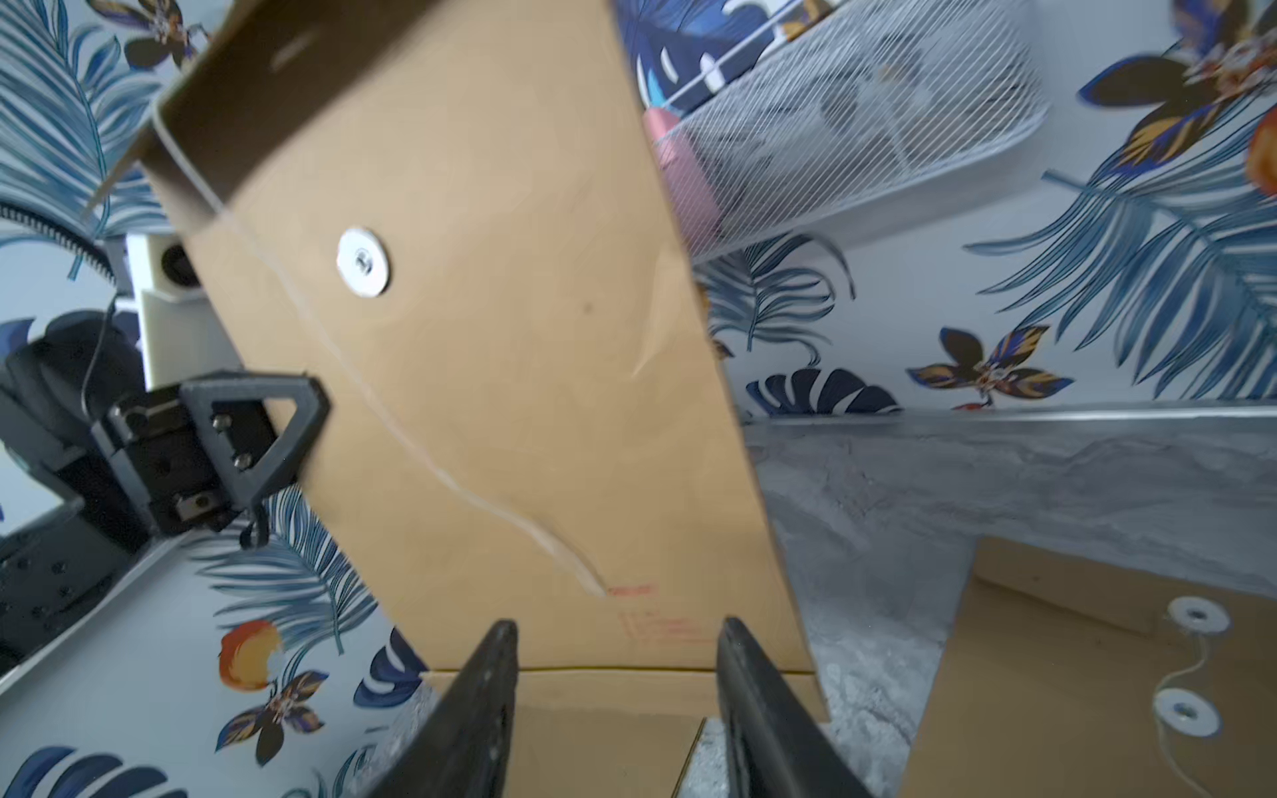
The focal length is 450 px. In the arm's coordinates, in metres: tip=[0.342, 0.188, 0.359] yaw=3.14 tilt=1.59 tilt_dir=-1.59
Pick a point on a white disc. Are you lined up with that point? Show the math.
White disc: pixel (361, 256)
Spot straight below the gripper: below the image
Offset right in the image ≈ -0.058 m
Offset up in the image ≈ 0.115 m
Image right, in the arm's axes = (cos(yaw), sin(yaw)) = (cos(3.14), sin(3.14)) = (-1.000, 0.002)
Image up, in the arm's axes = (-sin(yaw), cos(yaw)) = (-0.002, -1.000)
Move = offset right × image right + offset up × image up = -0.058 × (-1.000, 0.002) + 0.115 × (-0.002, -1.000) = (0.058, -0.115) m
New position = tip + move = (0.342, 0.188) + (0.058, -0.115) = (0.400, 0.073) m
Length of the move = √(0.058² + (-0.115)²) = 0.129 m
Lined up (within 0.02 m)? 0.129 ≥ 0.02, so no
